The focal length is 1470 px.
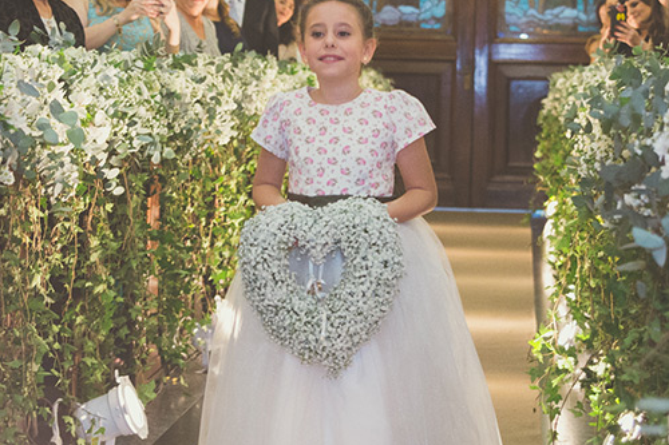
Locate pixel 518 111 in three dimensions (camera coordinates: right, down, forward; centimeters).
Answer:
(161, -97, 1277)

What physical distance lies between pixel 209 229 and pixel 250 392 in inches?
113

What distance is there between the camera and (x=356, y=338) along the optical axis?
3.30m

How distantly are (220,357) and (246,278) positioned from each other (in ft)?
0.82

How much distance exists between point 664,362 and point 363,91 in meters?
1.41

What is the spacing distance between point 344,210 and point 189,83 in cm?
222

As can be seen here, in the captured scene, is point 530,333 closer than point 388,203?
No

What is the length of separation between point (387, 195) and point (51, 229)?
104cm

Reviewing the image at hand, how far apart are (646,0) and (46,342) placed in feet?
18.3

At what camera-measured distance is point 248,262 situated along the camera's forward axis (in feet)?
11.0

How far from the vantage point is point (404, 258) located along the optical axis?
3.50 meters

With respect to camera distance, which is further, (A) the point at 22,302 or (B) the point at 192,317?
(B) the point at 192,317

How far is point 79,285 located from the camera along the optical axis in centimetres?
439

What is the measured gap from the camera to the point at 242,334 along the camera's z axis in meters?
3.41

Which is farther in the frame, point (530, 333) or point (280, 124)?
point (530, 333)

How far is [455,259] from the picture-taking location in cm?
969

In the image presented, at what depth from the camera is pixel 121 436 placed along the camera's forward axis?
16.1 feet

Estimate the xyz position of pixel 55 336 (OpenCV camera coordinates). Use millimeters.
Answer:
(-825, 336, 4352)

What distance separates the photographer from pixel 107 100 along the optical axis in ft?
13.9

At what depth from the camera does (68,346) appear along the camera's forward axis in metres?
4.16

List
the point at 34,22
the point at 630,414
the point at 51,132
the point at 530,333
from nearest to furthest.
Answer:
the point at 630,414, the point at 51,132, the point at 34,22, the point at 530,333

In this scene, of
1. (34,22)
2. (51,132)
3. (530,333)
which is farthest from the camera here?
(530,333)

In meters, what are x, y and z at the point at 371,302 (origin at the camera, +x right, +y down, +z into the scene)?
(0.08, 0.18, 3.32)
